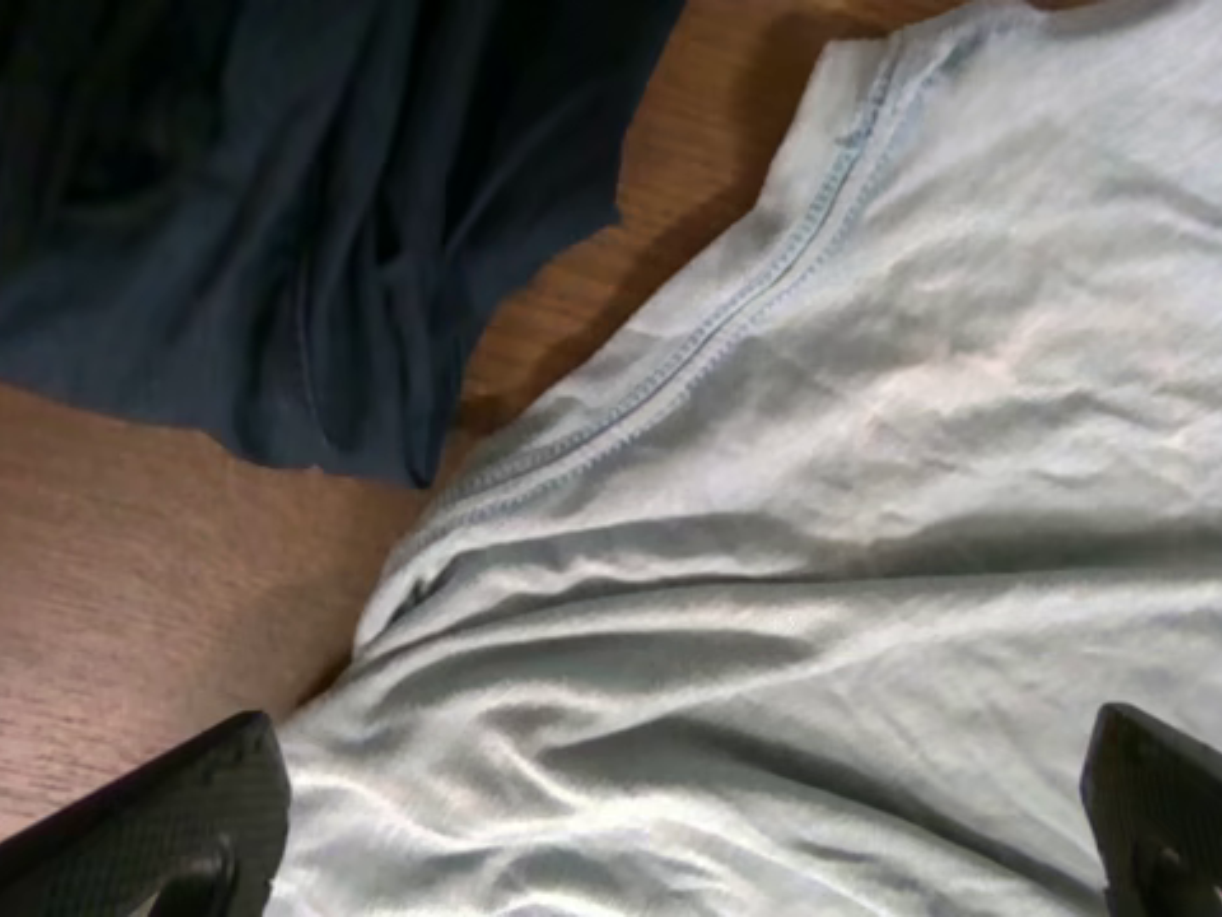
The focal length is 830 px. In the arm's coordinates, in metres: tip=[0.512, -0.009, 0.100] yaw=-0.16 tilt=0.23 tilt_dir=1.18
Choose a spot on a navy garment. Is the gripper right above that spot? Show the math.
Navy garment: at (227, 194)
Going straight down, the gripper lands at: (662, 496)
Error right in the image ≈ -0.078 m
Error up in the image ≈ 0.066 m
Image right, in the arm's axes = (cos(yaw), sin(yaw)) = (cos(-0.16), sin(-0.16)) = (0.987, -0.159)
Image up, in the arm's axes = (-sin(yaw), cos(yaw)) = (0.159, 0.987)
Move = error right × image right + error up × image up = -0.078 × (0.987, -0.159) + 0.066 × (0.159, 0.987) = (-0.066, 0.078) m
New position = tip + move = (0.512, -0.009) + (-0.066, 0.078) = (0.446, 0.069) m
Length of the move = √((-0.066)² + 0.078²) = 0.102 m
Lined up (within 0.02 m)? 0.102 ≥ 0.02, so no
